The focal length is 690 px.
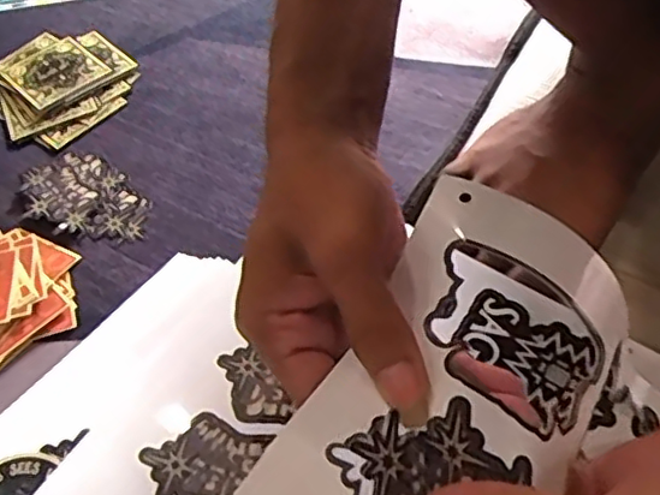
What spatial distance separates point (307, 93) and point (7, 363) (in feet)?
0.76

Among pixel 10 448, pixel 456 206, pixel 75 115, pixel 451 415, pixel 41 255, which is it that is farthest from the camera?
pixel 75 115

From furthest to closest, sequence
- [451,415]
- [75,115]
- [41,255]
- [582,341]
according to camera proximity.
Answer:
[75,115] → [41,255] → [582,341] → [451,415]

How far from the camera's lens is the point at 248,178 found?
46.3 cm

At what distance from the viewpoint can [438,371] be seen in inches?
10.57

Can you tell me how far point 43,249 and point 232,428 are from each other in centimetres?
17.8

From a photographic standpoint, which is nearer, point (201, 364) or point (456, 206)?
point (456, 206)

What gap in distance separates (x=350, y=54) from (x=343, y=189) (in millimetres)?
82

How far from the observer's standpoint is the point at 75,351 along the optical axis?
377mm

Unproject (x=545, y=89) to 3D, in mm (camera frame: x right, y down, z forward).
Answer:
(187, -140, 626)

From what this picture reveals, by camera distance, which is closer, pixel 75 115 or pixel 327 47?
pixel 327 47

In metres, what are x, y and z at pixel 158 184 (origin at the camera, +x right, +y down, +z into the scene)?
(-0.116, -0.042, 0.457)

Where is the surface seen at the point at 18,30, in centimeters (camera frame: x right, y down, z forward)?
(-27.6, -19.2, 56.9)

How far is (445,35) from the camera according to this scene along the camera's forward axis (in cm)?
55.3

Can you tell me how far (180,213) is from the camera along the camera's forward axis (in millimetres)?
443

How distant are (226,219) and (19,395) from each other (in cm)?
15.9

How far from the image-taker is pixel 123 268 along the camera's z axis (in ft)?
1.37

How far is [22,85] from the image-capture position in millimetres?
501

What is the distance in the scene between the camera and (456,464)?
252 millimetres

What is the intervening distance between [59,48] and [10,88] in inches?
2.14

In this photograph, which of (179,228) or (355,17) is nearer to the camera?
(355,17)

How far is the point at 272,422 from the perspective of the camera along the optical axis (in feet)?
1.10

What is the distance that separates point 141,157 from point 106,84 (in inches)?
3.39
